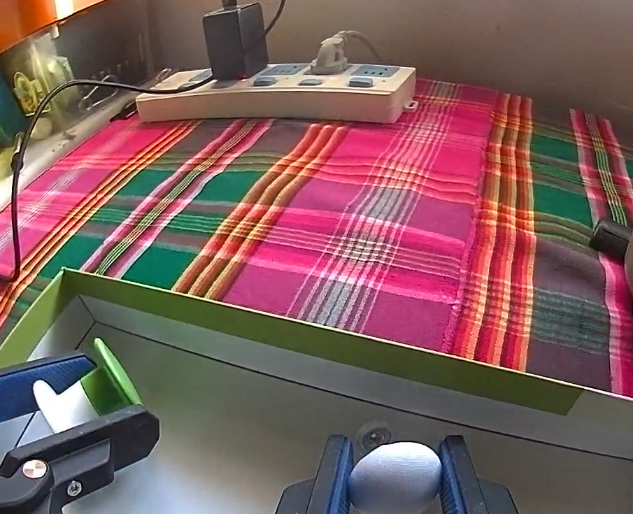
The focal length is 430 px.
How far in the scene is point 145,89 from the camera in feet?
1.650

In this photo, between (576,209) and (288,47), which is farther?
(288,47)

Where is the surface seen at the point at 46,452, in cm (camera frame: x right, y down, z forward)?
(-7.4, 4.6, 8.9)

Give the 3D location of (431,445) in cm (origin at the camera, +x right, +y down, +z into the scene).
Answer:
(3.5, 5.9, 12.3)

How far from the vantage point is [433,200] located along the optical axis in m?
0.223

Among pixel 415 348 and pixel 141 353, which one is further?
pixel 141 353

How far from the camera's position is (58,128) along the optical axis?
444mm

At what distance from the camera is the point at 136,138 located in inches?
14.08

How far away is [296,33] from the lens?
1.470 feet

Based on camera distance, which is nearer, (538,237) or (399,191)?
(538,237)

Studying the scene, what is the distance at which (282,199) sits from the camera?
235 mm

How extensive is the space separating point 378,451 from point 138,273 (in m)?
0.157

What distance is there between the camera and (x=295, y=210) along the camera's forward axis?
0.226 meters

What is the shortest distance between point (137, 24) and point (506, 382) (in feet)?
1.926

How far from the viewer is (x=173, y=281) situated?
0.649 ft

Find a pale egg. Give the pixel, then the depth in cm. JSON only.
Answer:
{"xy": [395, 477], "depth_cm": 9.3}

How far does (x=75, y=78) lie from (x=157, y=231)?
1.157 ft

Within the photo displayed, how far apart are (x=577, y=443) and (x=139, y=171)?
0.313 m
